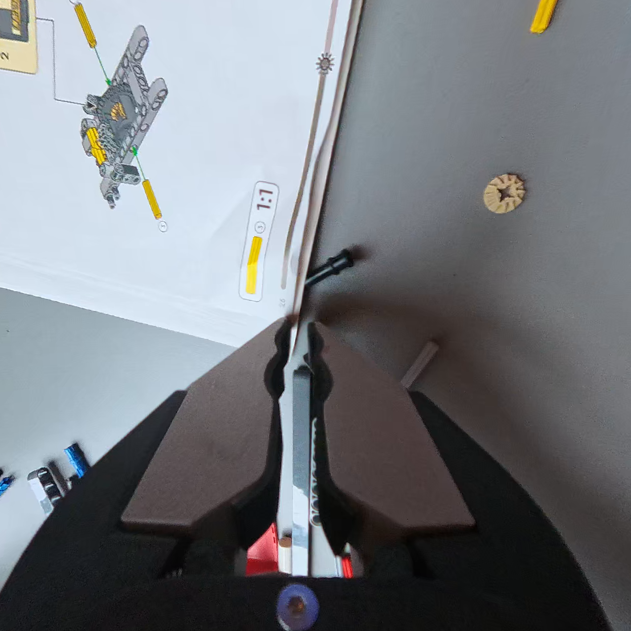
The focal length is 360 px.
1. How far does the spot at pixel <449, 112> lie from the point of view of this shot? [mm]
Roughly 139 mm
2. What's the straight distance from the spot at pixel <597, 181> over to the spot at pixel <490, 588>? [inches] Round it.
Roughly 5 in
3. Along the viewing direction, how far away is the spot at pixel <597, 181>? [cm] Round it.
Roughly 13 cm
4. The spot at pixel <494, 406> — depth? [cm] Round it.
Roughly 15 cm
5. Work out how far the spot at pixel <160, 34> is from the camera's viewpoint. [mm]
Roughly 149 mm
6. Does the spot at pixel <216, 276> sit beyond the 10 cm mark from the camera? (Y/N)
Y
